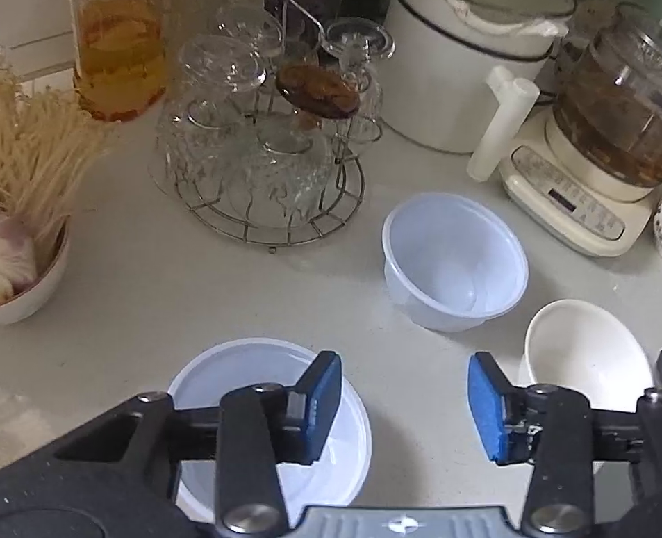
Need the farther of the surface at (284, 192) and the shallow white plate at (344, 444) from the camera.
surface at (284, 192)
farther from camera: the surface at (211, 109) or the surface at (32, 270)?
surface at (211, 109)
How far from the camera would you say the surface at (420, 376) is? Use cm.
36.7
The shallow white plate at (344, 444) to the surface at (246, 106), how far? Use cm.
22.3
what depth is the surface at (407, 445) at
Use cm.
33.4
